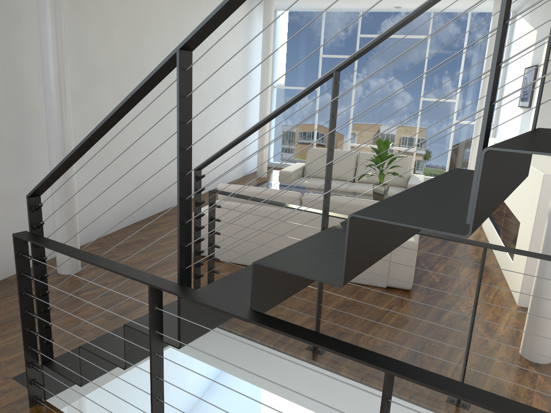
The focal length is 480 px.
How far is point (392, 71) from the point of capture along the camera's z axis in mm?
7055

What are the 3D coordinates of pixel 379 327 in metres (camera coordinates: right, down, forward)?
(0.57, 0.60, 2.65)

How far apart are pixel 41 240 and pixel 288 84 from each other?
6.40m

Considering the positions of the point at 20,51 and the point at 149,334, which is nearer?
the point at 149,334

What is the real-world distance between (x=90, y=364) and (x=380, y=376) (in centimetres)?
125

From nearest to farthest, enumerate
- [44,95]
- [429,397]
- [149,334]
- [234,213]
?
[149,334], [429,397], [44,95], [234,213]

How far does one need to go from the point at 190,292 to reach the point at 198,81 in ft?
14.2

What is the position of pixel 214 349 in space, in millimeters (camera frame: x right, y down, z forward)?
(-338, 725, 2643)

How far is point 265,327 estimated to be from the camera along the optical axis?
112 cm

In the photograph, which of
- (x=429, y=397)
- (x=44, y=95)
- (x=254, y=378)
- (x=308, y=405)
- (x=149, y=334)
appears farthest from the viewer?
(x=44, y=95)

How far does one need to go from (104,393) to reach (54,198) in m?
2.01

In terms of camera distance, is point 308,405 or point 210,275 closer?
point 308,405

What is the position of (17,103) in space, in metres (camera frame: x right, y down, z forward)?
(-1.60, -0.72, 2.95)

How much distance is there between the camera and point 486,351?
2444 mm

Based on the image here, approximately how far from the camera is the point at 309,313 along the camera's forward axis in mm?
2770

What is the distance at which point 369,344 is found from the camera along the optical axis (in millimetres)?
2452

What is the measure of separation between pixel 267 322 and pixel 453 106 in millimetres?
6627

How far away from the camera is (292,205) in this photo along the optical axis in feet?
7.52

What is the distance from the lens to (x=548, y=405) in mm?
2038

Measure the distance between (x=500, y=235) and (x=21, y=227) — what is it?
11.7 ft

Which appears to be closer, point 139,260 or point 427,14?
point 139,260

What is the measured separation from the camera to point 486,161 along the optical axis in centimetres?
87

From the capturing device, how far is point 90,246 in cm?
370
